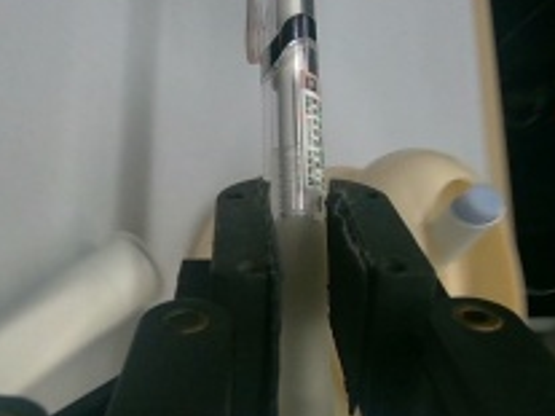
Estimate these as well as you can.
distance camera to point (226, 119) = 262mm
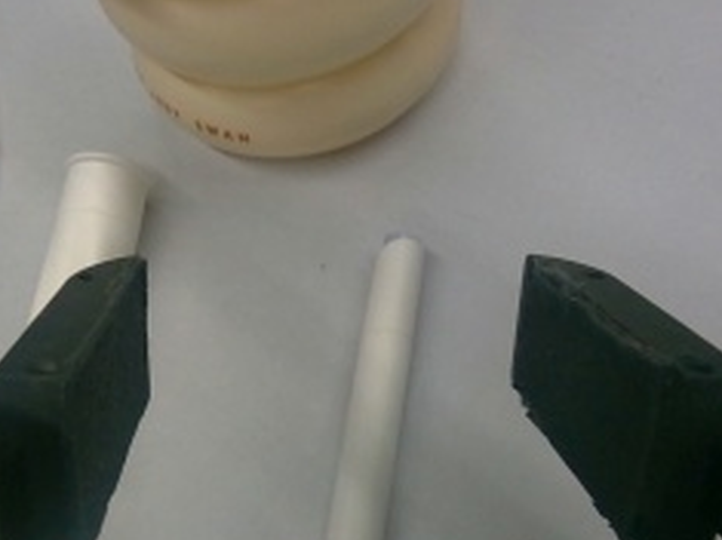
distance camera to point (569, 200) = 190mm
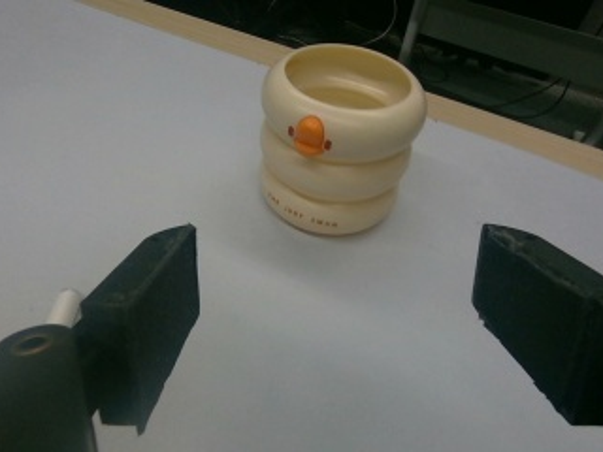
distance camera to point (398, 285) = 269mm
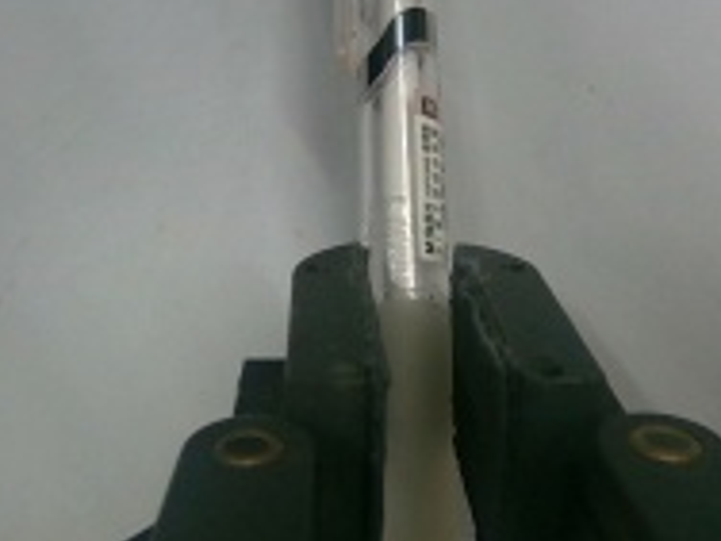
distance camera to point (216, 70) = 141mm
